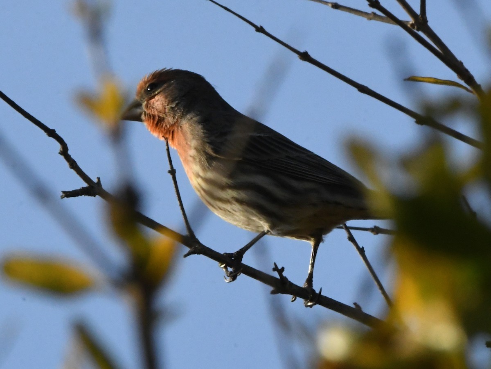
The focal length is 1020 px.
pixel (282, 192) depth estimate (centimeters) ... 71
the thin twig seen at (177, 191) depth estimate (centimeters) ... 47
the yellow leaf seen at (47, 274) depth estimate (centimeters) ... 33
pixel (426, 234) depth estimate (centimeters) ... 32
